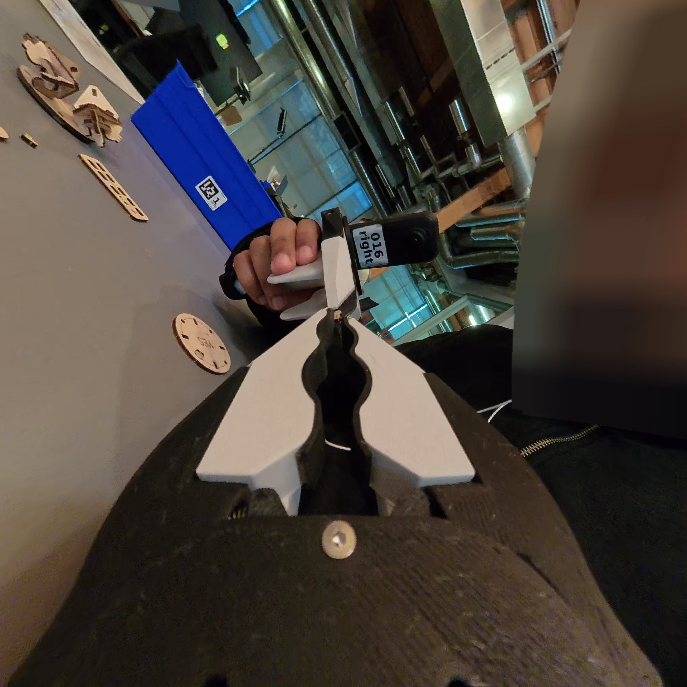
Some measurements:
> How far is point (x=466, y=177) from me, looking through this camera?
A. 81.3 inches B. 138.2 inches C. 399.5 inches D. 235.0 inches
B
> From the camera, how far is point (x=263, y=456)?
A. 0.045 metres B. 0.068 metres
B
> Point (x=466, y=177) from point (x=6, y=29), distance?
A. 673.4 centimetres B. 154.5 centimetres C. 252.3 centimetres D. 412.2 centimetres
D
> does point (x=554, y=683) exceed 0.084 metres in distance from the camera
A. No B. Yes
A
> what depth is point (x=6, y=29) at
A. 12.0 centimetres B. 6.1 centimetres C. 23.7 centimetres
C
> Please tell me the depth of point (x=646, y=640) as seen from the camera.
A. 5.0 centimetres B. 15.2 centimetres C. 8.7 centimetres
B
